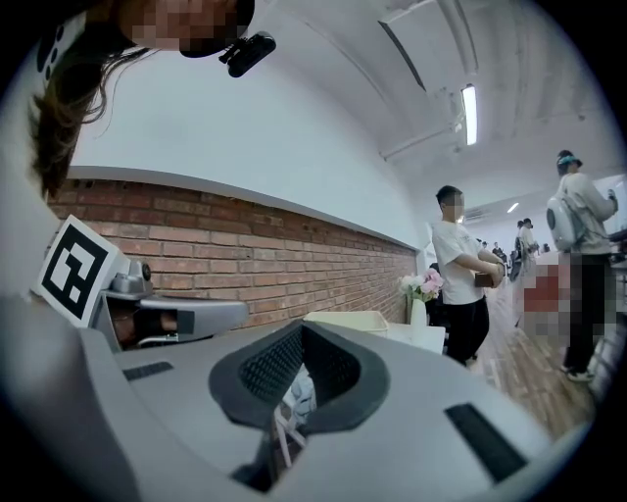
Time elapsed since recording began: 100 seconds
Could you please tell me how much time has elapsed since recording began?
100 seconds have elapsed since recording began.
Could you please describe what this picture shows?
A fisheye view from a grey gripper shows a bright room with a brick-and-white wall, a vase of flowers and several people standing in the background.
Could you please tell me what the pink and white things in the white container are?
They are flowers in a vase.
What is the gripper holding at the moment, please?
Nothing that I can clearly see.
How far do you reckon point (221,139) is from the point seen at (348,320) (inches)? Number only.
39.3
